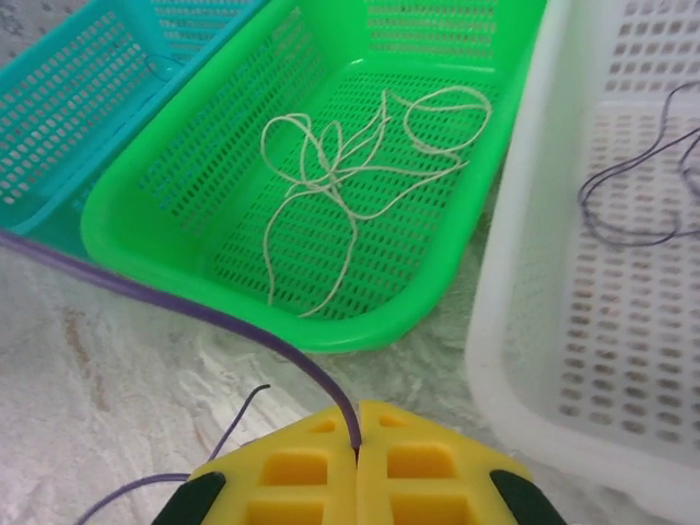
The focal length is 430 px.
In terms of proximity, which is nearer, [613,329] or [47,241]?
[613,329]

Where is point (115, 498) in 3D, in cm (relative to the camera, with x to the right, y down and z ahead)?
(-15.5, 15.5, 27.8)

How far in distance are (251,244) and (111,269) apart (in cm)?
12.1

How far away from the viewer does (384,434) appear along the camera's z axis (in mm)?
75

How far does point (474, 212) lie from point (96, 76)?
51.8 centimetres

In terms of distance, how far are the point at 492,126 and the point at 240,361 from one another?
0.23m

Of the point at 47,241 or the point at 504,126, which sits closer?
the point at 504,126

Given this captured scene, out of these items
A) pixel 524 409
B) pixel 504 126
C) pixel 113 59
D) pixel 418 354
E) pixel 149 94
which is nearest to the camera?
pixel 524 409

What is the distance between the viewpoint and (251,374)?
304 millimetres

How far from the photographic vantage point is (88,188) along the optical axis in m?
0.31

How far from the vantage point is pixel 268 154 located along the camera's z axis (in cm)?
41.5

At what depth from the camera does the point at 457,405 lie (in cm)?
26.0

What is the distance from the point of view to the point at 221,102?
366 mm

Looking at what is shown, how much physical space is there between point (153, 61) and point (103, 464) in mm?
498

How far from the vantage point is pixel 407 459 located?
0.07 m

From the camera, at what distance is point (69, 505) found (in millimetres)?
282

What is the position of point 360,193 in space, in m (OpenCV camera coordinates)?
(0.008, -0.060, 0.365)
